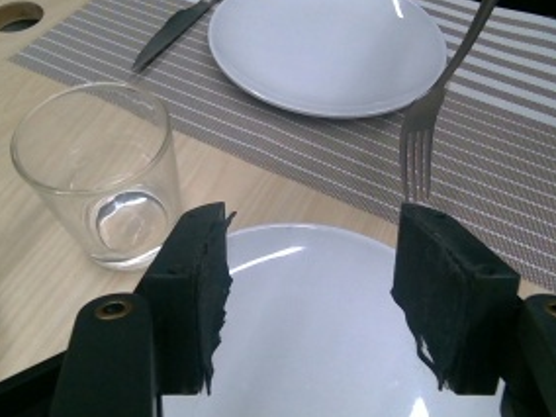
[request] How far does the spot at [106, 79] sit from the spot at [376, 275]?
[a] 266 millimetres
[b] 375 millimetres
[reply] [a] 266 millimetres
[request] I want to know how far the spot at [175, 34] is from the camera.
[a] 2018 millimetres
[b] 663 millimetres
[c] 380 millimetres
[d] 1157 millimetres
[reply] [c] 380 millimetres
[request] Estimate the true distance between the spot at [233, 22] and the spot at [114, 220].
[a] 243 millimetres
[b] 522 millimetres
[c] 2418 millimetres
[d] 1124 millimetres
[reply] [a] 243 millimetres
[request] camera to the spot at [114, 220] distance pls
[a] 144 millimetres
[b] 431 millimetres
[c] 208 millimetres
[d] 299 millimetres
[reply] [c] 208 millimetres
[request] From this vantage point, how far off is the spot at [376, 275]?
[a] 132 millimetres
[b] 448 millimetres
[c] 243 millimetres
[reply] [c] 243 millimetres
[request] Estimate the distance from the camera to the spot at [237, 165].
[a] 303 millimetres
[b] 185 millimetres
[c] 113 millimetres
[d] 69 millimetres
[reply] [a] 303 millimetres
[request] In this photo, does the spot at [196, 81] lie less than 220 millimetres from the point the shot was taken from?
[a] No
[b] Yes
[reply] [a] No
